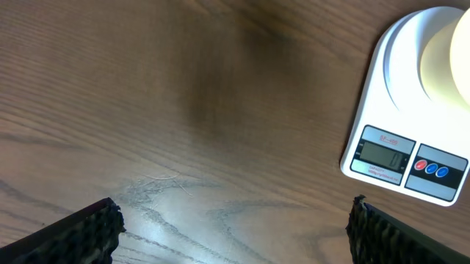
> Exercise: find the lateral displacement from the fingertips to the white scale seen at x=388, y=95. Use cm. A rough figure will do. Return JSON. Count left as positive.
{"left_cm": -17}
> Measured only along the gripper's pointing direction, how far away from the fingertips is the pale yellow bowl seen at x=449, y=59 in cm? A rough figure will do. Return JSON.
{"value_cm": 15}
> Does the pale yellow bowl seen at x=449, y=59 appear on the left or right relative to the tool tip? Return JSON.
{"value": "right"}
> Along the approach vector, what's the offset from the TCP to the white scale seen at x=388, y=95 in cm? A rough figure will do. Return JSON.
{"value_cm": 19}
